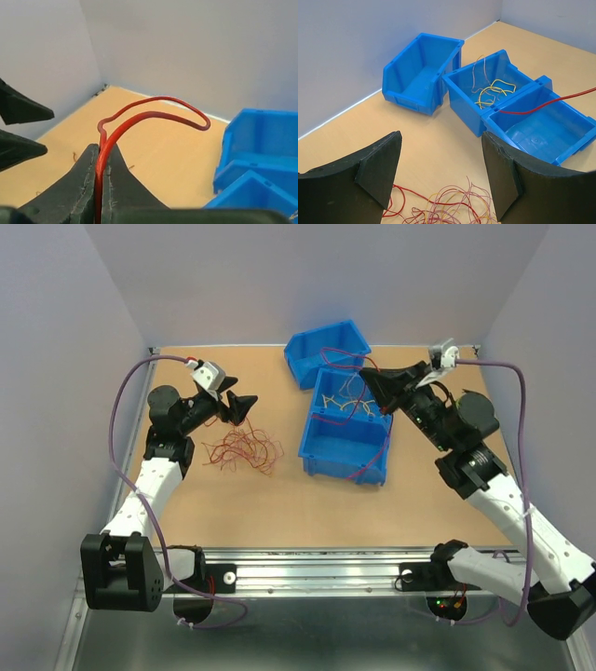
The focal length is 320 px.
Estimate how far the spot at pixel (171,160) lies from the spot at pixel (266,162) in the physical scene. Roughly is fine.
~0.19 metres
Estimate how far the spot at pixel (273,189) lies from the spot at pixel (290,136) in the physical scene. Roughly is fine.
~0.18 metres
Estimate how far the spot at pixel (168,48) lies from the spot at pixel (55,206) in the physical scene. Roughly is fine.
~0.72 metres
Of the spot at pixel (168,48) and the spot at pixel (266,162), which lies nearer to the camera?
The spot at pixel (266,162)
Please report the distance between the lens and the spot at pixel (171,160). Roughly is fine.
~0.71 metres
